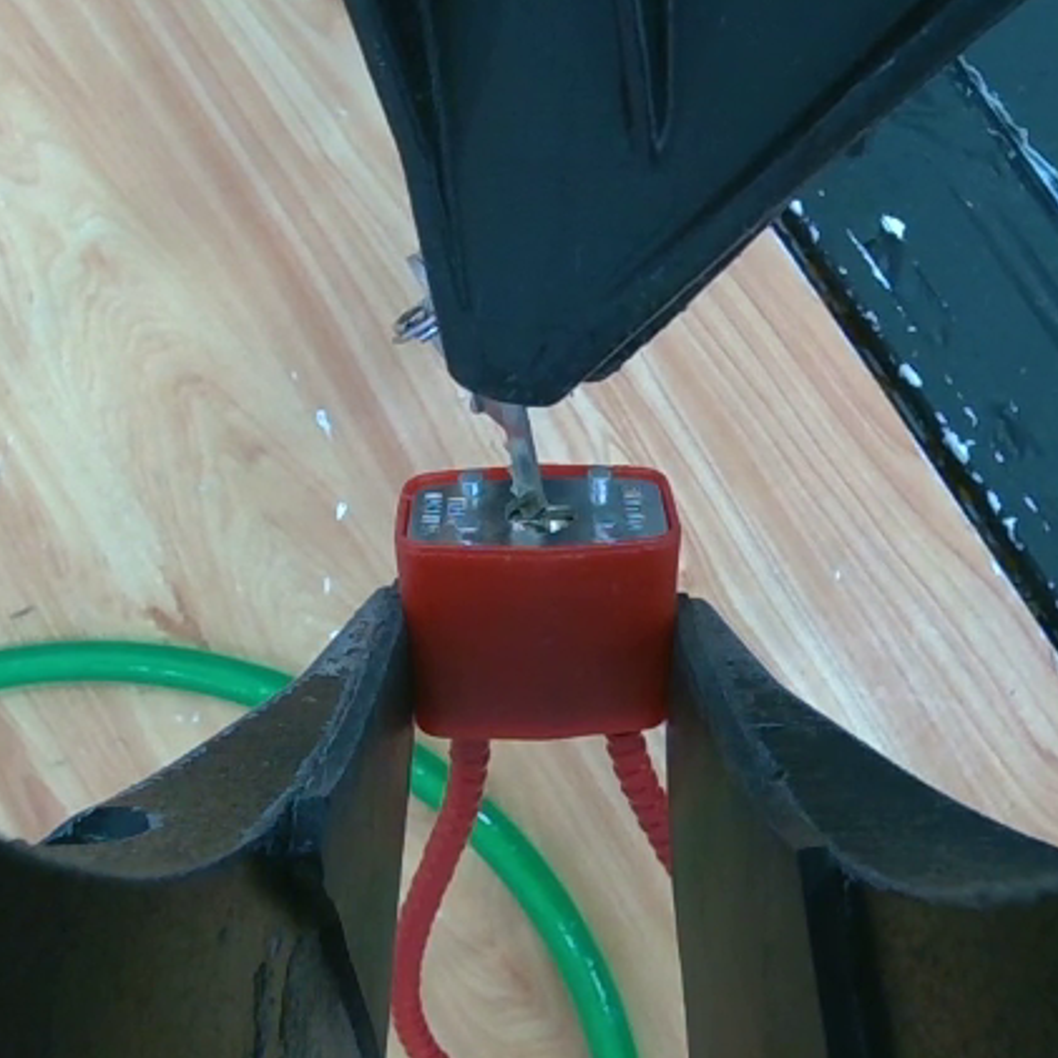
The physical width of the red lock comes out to 3.2 centimeters.
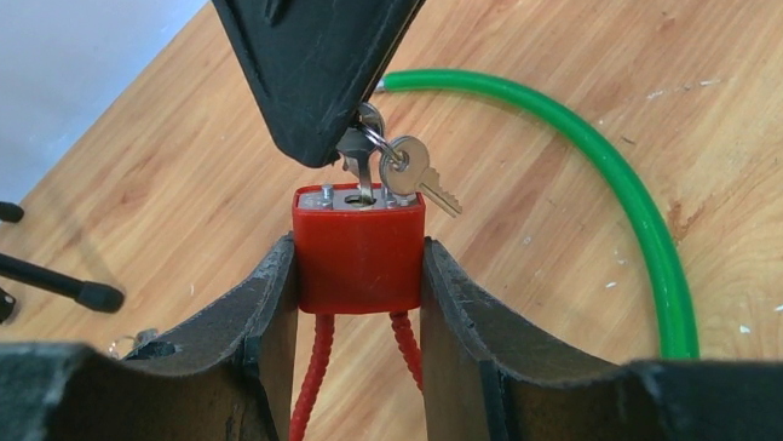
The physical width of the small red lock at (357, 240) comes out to 3.2 centimeters.
